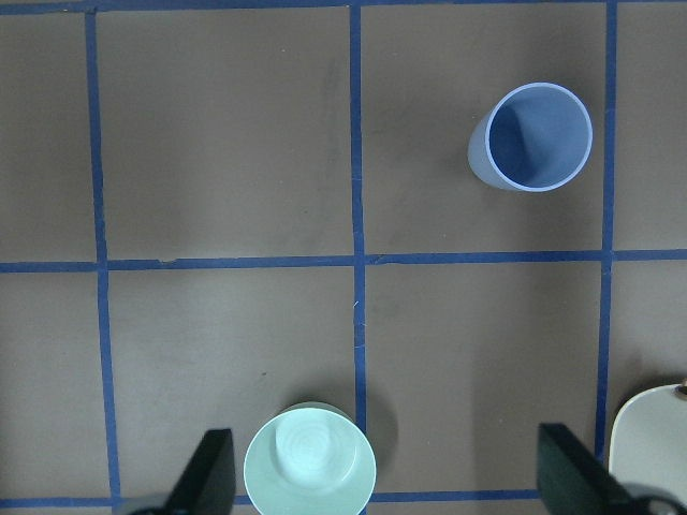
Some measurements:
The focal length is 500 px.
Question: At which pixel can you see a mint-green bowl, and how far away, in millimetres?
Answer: (310, 461), 488 millimeters

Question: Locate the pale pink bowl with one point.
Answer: Not in frame.

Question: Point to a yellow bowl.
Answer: No yellow bowl visible.

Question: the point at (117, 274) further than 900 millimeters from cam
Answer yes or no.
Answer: No.

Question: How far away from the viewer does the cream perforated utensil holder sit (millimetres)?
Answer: Can't see any cream perforated utensil holder.

